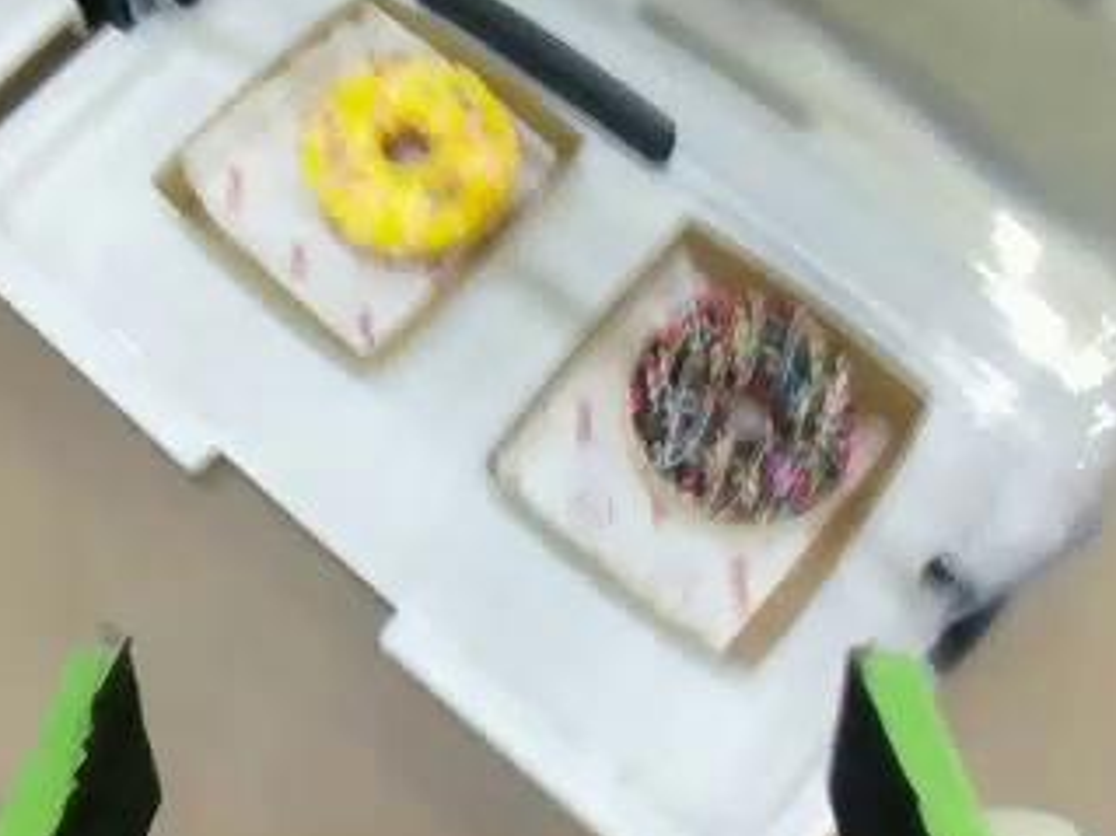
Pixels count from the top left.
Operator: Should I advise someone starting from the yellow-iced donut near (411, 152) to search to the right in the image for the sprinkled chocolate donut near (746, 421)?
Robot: Yes
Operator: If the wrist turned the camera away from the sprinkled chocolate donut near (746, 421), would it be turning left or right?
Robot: Left
